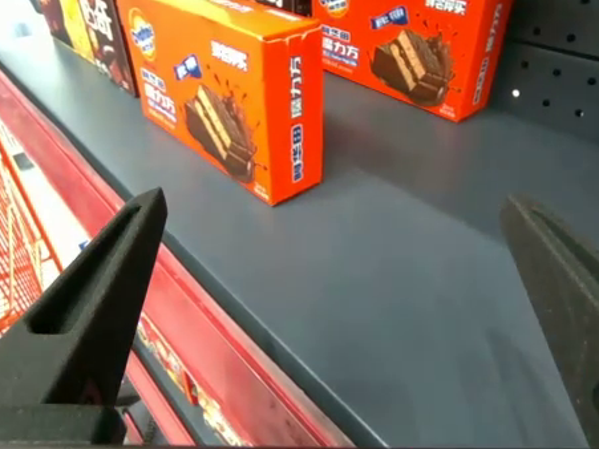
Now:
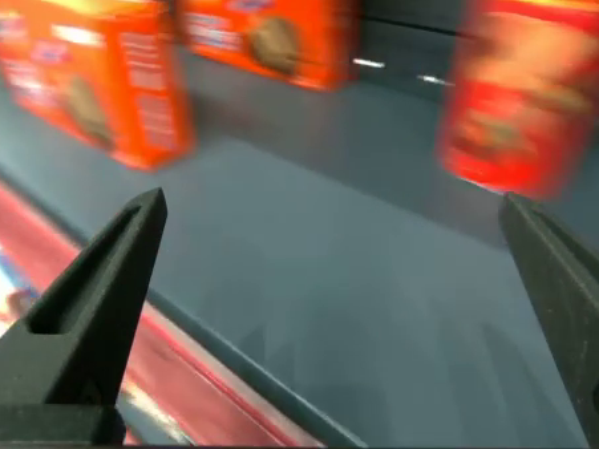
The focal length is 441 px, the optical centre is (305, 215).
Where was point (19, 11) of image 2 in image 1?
[160, 21]
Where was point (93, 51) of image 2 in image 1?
[246, 73]
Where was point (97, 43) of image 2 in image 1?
[252, 65]
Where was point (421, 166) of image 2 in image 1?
[577, 221]
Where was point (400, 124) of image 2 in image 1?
[544, 165]
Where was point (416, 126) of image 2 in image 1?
[563, 170]
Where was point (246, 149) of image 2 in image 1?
[375, 183]
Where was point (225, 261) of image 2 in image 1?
[368, 323]
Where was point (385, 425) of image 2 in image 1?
out of view
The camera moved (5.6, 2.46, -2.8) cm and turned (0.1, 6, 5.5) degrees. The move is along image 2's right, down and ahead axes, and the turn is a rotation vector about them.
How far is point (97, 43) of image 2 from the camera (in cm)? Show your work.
Match in image 1: (252, 65)
Lens distortion: small
With the camera's turn undone = (252, 65) rotated by (-0.1, -6, -5.5) degrees = (190, 71)
Disparity in x = 190 − 97 = 93 px
Pixels from centre = 190 − 305 = -115 px
Depth = (focal length × move right − pixels from centre × move ahead) / disparity = (441 × 5.6 − (-115) × (-2.8)) / 93 = (2469.6 − 322) / 93 = 2147.6 / 93 = 23.1 cm
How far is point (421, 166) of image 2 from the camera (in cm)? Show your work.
Match in image 1: (577, 221)
Lens distortion: small
With the camera's turn undone = (577, 221) rotated by (-0.1, -6, -5.5) degrees = (516, 199)
Disparity in x = 516 − 421 = 95 px
Pixels from centre = 516 − 305 = 211 px
Depth = (focal length × move right − pixels from centre × move ahead) / disparity = (441 × 5.6 − 211 × (-2.8)) / 95 = (2469.6 − (-590.8)) / 95 = 3060.4 / 95 = 32.2 cm
